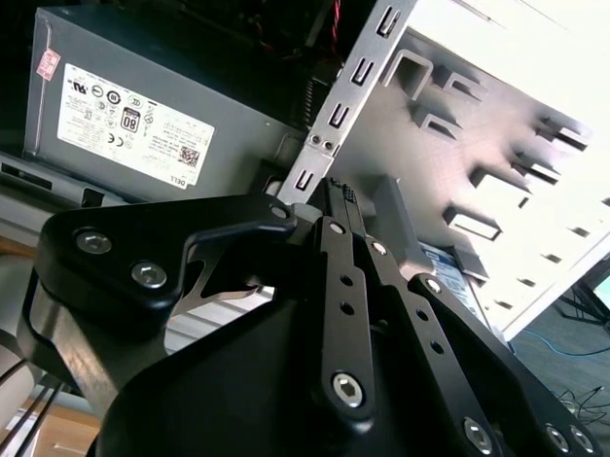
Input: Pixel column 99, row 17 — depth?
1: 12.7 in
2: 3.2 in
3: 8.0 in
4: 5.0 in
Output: 3
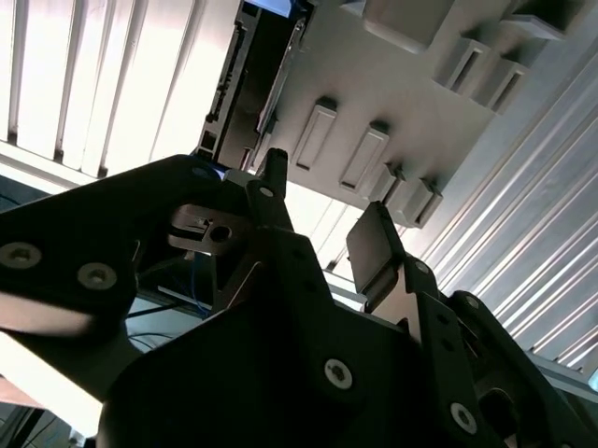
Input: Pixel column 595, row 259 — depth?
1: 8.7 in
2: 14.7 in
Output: 2
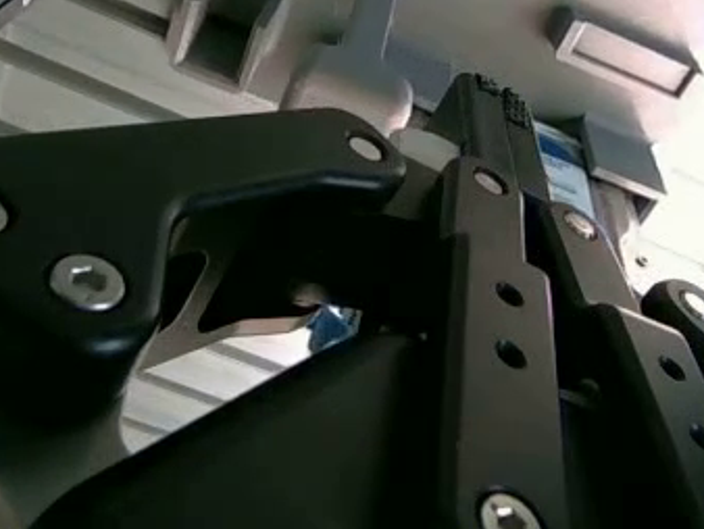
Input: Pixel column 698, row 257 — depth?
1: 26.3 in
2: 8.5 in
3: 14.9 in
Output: 3
